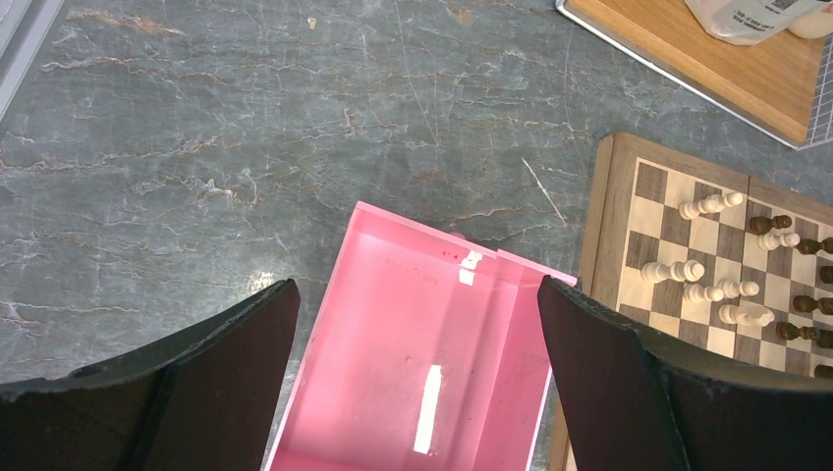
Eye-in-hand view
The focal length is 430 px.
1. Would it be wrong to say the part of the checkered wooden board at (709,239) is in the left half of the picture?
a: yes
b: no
a
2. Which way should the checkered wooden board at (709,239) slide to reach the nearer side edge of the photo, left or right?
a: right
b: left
a
